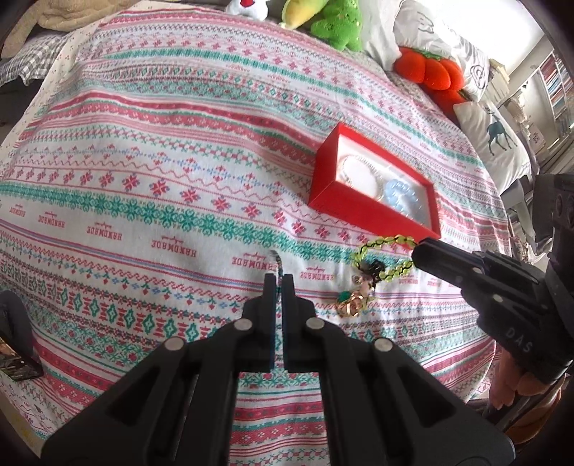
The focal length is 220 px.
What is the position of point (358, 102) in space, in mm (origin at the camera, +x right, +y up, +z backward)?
(150, 229, -344)

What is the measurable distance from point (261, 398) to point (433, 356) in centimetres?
25.0

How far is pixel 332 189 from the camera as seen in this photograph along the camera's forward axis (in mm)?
209

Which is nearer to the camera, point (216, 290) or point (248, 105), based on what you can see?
point (216, 290)

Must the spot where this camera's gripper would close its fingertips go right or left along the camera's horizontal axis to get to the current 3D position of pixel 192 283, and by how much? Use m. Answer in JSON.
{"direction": "left", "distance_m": 0.070}

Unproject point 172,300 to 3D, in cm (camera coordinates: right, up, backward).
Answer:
(-8.4, -6.0, -15.6)

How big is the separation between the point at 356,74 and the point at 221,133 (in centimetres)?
34.3

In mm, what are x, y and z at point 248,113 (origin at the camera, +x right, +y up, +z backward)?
(-37, 139, -248)

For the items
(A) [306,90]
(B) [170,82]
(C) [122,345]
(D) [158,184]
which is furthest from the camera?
(A) [306,90]

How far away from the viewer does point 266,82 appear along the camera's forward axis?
0.275 meters

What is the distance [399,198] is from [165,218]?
25.7 cm

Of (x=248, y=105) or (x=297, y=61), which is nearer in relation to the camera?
(x=248, y=105)

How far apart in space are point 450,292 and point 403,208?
199 millimetres

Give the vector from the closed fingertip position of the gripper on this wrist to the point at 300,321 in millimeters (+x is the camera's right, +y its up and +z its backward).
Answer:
(10, -5, 45)

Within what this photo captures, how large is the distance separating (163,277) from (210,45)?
14.75 inches

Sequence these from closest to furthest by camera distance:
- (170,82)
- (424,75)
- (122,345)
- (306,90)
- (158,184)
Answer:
(122,345) → (158,184) → (170,82) → (306,90) → (424,75)

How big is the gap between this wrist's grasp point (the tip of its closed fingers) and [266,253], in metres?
0.064

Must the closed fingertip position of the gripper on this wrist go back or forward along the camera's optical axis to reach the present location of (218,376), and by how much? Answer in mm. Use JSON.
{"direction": "back", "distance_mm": 77}

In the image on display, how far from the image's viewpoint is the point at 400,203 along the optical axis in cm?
24.2

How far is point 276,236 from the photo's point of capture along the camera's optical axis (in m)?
0.200

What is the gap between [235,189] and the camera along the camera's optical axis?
0.206 meters

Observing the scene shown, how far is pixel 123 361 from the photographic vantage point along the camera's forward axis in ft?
0.390

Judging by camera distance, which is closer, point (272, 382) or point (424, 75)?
point (272, 382)

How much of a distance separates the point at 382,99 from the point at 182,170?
42.7 centimetres

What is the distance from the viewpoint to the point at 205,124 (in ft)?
0.715

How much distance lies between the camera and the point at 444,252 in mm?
123

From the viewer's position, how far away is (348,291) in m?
0.212
